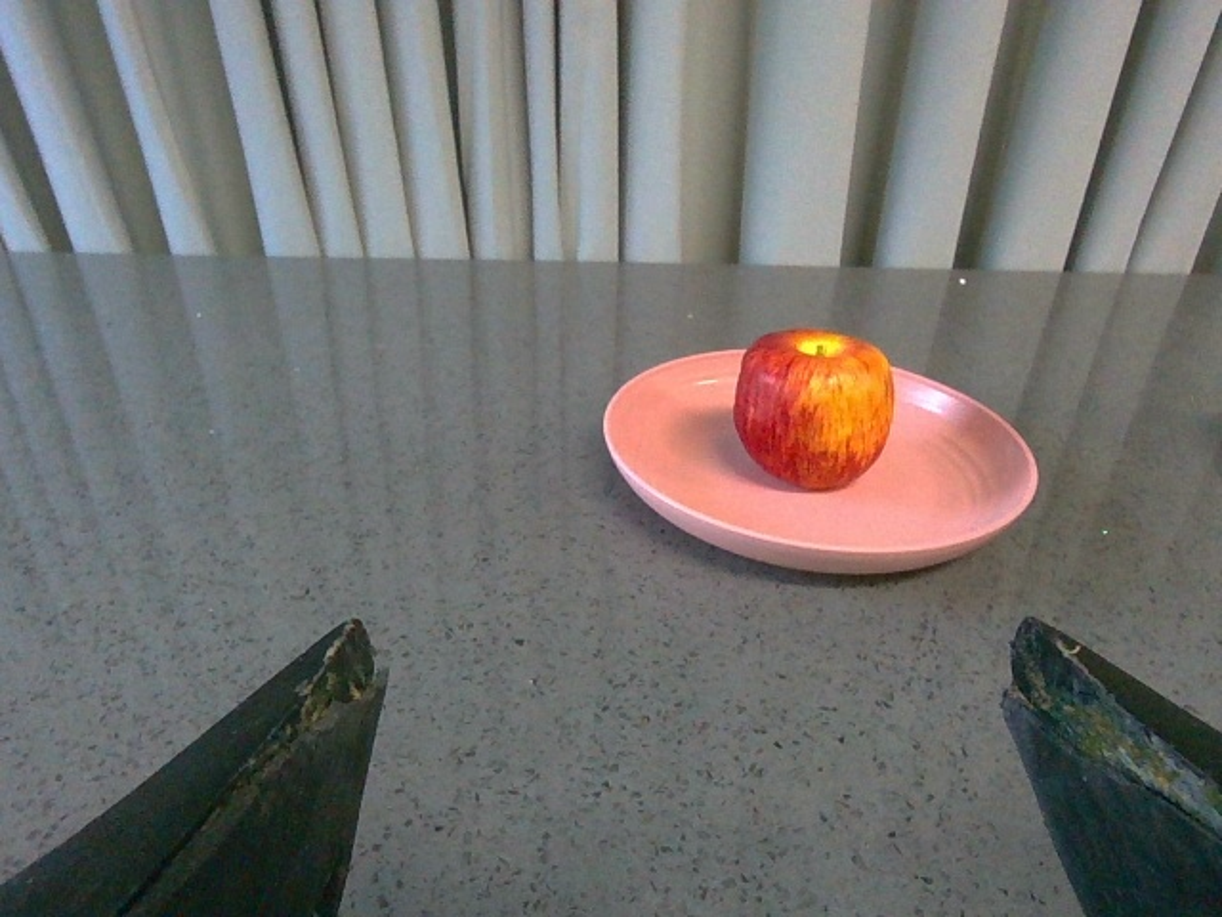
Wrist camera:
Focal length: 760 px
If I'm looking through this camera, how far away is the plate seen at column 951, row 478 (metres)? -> approx. 0.356 m
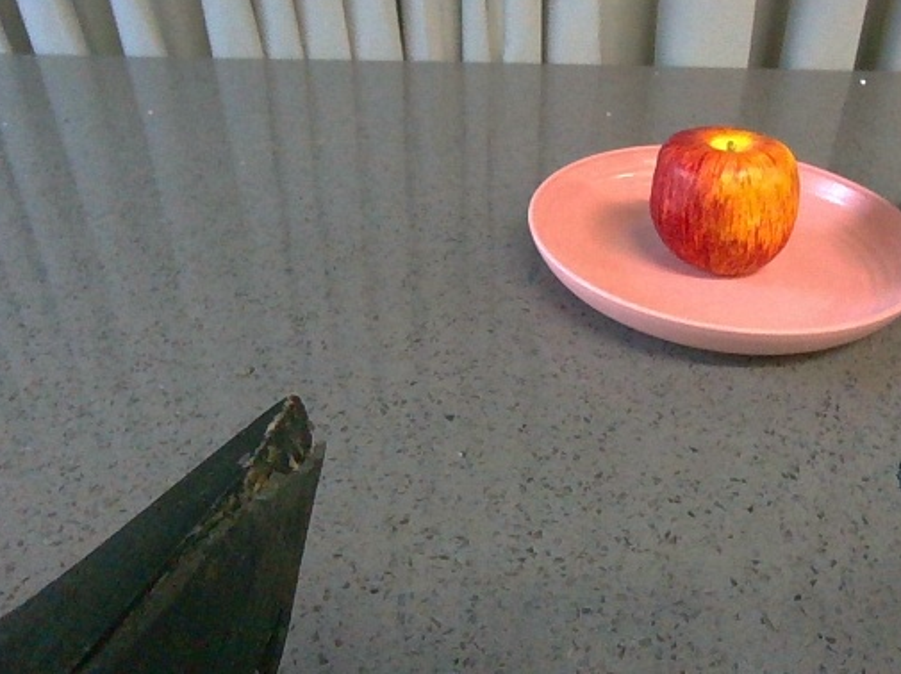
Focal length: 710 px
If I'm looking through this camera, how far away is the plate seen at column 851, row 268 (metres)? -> approx. 0.357 m
